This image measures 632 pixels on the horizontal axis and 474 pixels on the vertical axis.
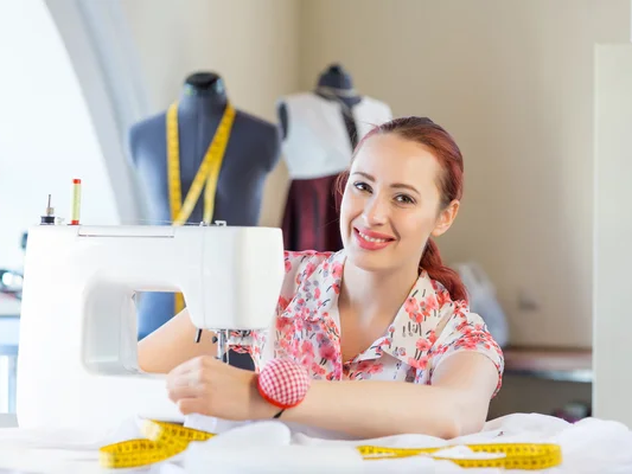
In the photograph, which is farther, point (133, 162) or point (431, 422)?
point (133, 162)

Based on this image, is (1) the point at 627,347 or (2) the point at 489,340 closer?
(2) the point at 489,340

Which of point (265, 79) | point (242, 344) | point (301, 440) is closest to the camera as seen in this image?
point (301, 440)

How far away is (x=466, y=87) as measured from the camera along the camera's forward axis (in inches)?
194

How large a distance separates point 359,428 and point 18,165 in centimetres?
270

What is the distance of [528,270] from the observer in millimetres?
4825

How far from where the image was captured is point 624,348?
2.91 m

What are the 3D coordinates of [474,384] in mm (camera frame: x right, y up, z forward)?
(240, -223, 1500)

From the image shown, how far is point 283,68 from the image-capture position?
5050mm

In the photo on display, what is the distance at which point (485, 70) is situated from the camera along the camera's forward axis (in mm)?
4902

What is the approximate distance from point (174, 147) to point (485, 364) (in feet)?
6.00

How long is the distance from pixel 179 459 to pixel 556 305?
12.5 feet

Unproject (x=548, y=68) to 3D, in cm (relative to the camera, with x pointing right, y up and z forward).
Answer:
(112, 82, 478)

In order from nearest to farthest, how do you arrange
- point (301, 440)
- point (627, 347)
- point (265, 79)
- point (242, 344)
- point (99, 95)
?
point (301, 440)
point (242, 344)
point (627, 347)
point (99, 95)
point (265, 79)

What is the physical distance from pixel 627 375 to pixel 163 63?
210 cm

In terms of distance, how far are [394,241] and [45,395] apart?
62cm

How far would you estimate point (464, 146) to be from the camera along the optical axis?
4.95 m

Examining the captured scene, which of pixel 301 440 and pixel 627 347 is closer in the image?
pixel 301 440

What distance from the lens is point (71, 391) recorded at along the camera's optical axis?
4.91 ft

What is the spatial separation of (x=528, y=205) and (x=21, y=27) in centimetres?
254

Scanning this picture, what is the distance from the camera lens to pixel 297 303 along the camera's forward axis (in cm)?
183

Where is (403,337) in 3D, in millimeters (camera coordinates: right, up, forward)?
(150, -171, 1698)

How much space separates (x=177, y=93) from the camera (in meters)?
4.00
